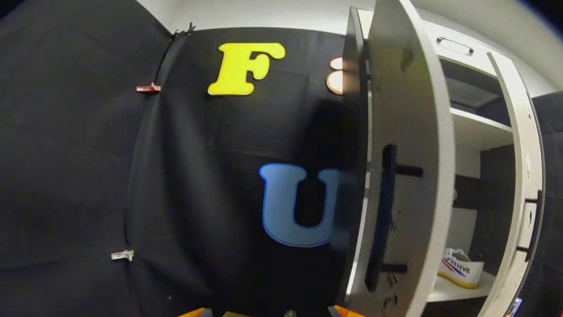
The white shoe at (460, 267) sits 39 cm from the camera.
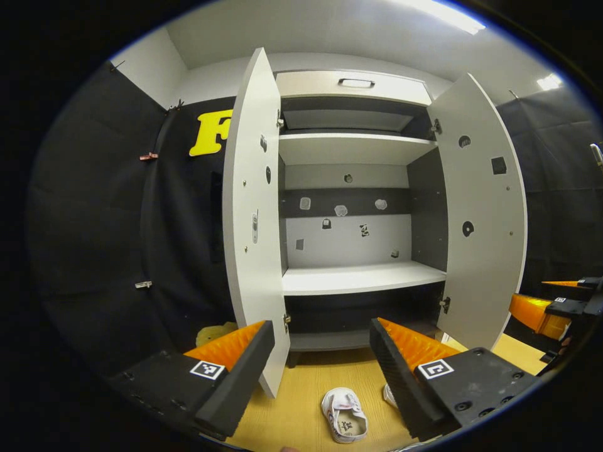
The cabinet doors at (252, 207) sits 30 cm from the camera.
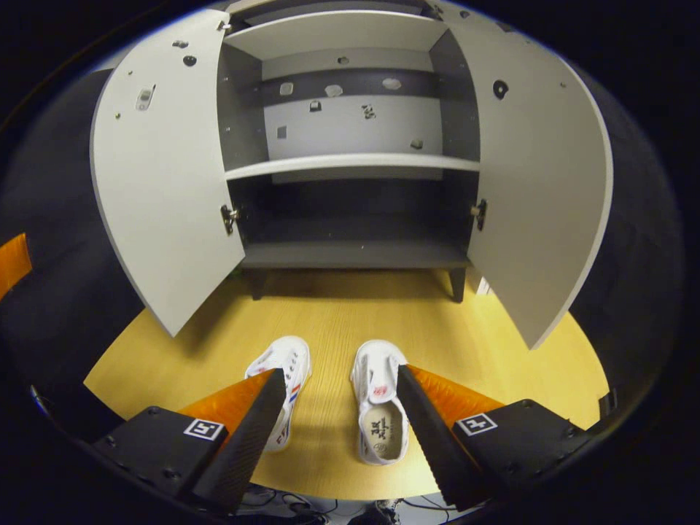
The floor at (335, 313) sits 47 cm from the camera.
